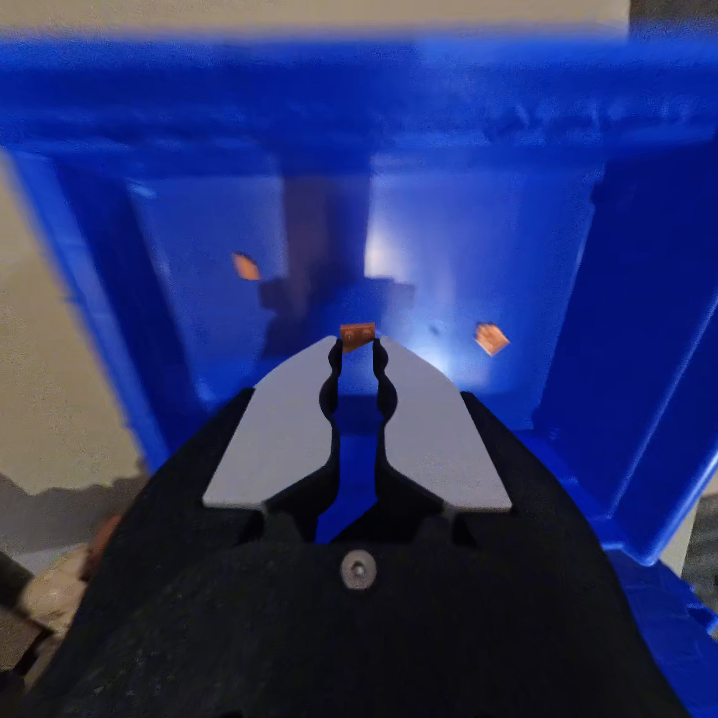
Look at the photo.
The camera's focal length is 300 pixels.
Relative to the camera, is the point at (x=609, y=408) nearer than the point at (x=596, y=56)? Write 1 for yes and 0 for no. 0
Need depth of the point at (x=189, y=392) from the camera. about 210 mm
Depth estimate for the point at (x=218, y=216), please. about 173 mm
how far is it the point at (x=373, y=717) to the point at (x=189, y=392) about 212 mm
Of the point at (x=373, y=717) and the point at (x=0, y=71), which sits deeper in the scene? the point at (x=0, y=71)
